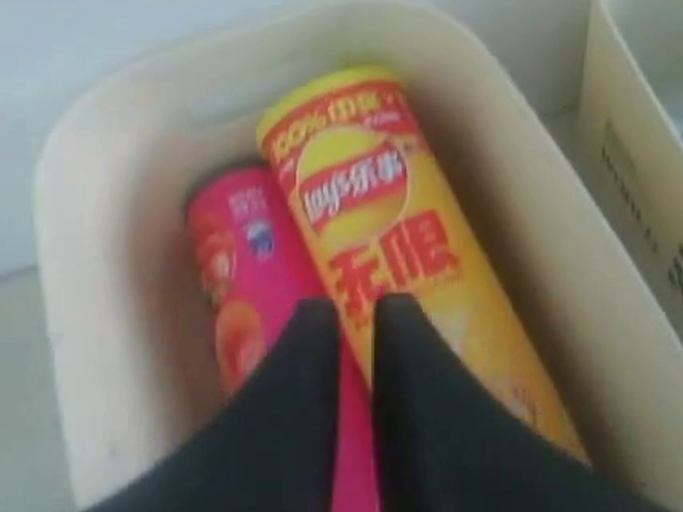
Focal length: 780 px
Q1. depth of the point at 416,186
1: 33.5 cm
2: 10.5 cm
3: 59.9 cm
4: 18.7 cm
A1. 1

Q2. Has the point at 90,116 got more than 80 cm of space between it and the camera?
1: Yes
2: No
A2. 2

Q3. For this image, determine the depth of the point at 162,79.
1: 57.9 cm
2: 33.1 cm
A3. 2

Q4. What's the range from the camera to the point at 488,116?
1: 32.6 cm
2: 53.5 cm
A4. 1

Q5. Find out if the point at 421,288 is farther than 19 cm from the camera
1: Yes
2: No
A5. 1

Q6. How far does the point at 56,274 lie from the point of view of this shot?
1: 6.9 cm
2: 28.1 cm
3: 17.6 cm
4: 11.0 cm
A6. 2

